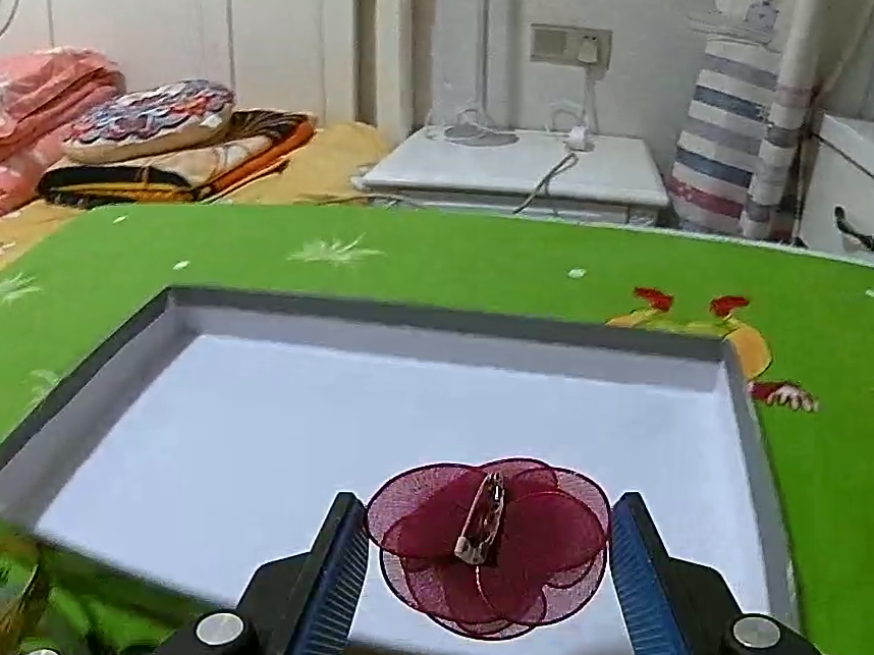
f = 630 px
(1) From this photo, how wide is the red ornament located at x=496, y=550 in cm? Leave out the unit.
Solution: 4.2
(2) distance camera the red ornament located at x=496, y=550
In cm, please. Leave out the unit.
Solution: 11.1
